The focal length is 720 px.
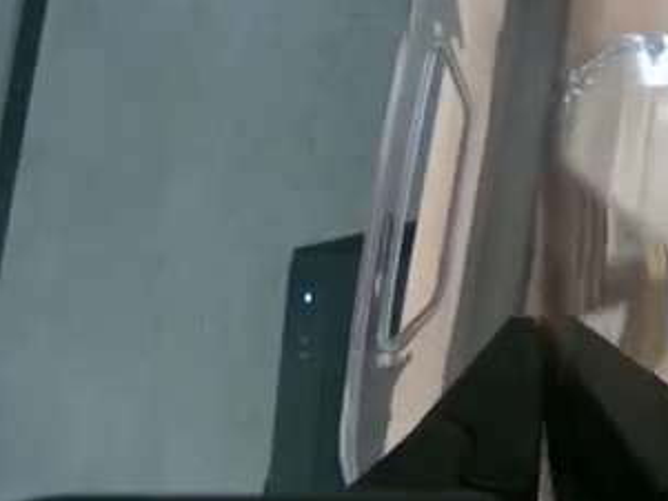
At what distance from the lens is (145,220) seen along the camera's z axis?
156.7 centimetres

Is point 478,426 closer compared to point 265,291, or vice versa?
point 478,426

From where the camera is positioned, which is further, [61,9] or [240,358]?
[61,9]

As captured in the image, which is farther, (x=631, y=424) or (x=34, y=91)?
(x=34, y=91)

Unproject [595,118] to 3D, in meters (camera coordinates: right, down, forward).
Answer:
(0.093, -0.047, 0.244)

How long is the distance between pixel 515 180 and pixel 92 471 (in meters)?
1.517

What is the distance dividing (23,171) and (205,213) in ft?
1.749

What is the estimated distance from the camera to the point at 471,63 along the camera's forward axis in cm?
25.6

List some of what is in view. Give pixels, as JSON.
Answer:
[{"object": "handle cut-out", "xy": [411, 198]}]

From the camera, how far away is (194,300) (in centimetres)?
148.0

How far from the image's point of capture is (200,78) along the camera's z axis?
1519 millimetres

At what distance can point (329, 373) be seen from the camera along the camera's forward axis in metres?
0.696

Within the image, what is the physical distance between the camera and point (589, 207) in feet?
0.798

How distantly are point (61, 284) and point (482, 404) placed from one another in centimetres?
170.7

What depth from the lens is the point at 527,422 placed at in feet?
0.229

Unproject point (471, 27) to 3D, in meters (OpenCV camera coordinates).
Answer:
(0.051, -0.082, 0.258)

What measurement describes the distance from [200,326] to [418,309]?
1.242m

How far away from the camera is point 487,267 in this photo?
0.250m
